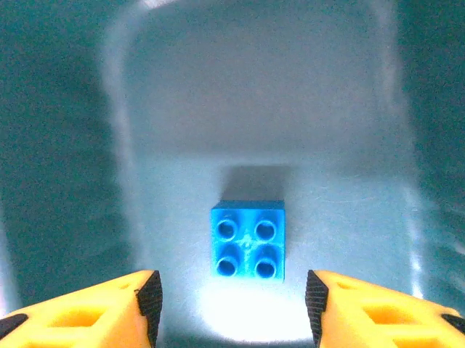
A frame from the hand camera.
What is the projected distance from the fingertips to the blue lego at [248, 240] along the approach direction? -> Around 2.6 centimetres forward.
